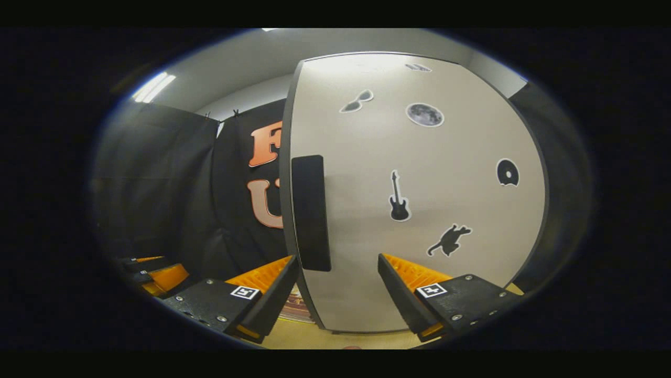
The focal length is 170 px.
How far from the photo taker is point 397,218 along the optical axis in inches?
6.26

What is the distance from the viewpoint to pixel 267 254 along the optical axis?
2.927 ft

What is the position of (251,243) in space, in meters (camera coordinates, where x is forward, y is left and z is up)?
(0.853, 0.499, -0.338)

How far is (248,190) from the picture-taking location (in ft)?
2.820

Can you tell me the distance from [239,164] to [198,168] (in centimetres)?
27.8

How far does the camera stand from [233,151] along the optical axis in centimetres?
82.8

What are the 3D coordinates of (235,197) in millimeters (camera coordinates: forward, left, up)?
(823, 572, -24)

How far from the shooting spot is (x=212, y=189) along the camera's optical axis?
2.512 ft

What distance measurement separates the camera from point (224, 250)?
0.732 metres

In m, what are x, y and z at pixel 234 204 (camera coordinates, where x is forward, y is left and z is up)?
(0.817, 0.581, -0.072)

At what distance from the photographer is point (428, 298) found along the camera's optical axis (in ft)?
0.197

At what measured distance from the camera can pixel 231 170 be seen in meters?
0.817

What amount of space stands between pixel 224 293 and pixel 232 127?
1.103m

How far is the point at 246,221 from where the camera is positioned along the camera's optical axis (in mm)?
844

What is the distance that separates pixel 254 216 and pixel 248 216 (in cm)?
3.5
